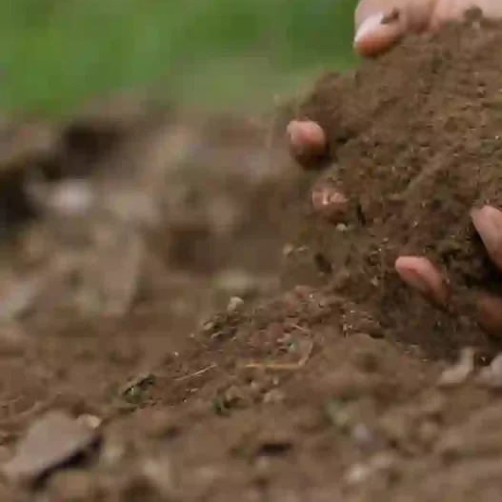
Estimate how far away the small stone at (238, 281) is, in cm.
142.7
